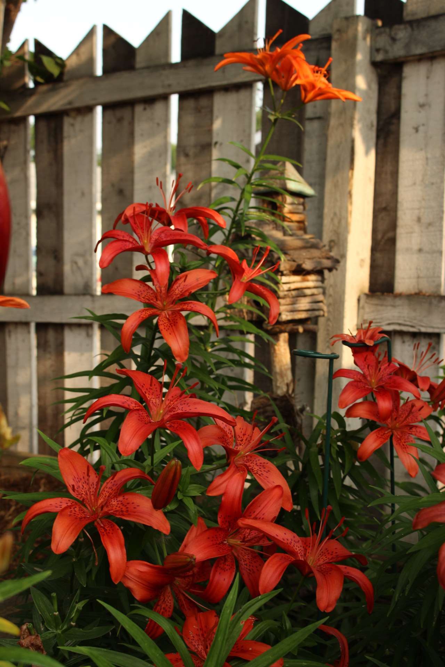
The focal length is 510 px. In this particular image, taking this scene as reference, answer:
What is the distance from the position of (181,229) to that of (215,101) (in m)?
1.45

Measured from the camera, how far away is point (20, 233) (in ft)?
8.16

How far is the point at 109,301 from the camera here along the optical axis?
2180 mm

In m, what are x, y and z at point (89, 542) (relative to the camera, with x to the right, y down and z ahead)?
(-0.15, 0.24, 0.59)

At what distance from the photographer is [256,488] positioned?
1.28m

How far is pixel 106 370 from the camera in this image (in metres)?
2.33

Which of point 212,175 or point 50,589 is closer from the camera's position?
point 50,589

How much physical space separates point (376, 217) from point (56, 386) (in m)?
1.64

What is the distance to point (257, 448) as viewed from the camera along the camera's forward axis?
2.15 ft

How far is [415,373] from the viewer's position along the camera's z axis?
2.68ft

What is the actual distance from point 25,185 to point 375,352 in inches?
82.2

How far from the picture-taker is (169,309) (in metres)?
0.65

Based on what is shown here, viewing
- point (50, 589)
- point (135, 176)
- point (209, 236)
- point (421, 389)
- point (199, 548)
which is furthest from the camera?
point (135, 176)

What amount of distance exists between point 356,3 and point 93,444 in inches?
67.9

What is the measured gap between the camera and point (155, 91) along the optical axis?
2.07 meters

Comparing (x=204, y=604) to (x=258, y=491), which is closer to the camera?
(x=204, y=604)

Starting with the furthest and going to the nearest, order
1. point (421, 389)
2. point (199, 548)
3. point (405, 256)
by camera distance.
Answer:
point (405, 256) → point (421, 389) → point (199, 548)

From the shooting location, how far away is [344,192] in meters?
1.74

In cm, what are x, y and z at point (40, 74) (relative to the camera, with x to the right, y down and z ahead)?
(-82, -118, 233)

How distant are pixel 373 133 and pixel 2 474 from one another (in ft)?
7.01

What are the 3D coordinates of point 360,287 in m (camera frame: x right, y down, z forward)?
(0.49, -0.17, 1.83)

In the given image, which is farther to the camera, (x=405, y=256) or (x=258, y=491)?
(x=405, y=256)

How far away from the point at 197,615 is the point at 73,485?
186 millimetres
